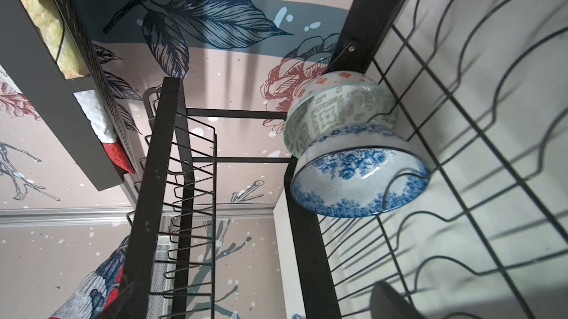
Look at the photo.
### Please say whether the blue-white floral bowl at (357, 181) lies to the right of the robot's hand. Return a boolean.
True

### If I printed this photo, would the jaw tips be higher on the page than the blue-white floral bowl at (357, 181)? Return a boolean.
False

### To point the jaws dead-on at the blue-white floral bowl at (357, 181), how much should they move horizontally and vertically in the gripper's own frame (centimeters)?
11.3 right and 6.2 down

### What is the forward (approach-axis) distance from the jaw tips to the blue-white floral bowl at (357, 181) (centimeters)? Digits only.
17.0

